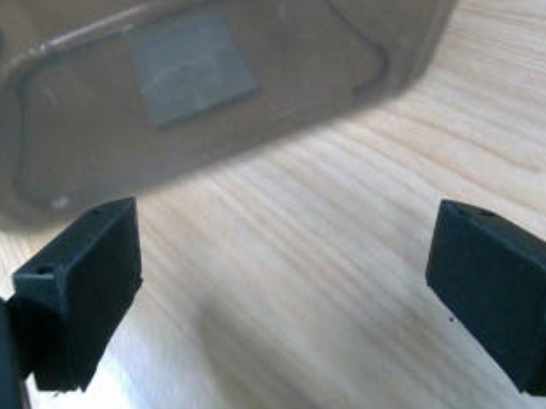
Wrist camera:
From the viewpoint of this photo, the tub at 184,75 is 7.1 in away.
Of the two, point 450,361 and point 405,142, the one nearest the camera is point 450,361.
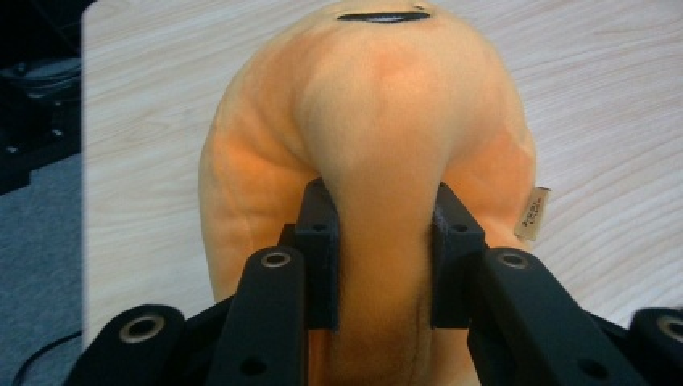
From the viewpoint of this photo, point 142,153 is 9.9 in away.
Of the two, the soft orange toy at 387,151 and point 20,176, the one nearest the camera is the soft orange toy at 387,151.
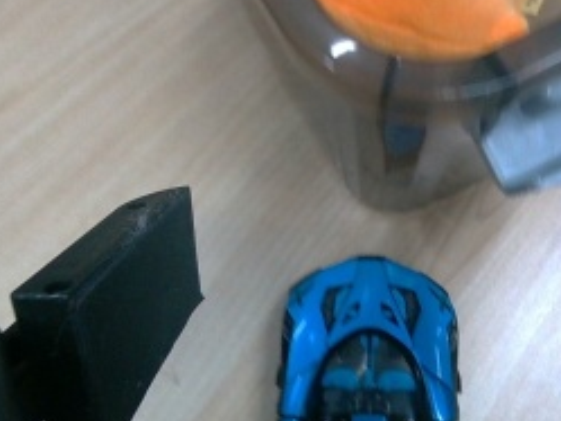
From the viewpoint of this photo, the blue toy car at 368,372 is 6.9 in away.
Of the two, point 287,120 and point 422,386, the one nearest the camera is point 422,386.
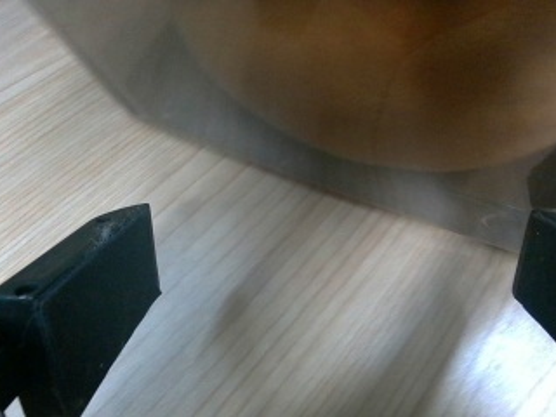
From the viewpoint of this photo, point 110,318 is 2.9 in away.
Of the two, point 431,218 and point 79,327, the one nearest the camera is point 79,327.
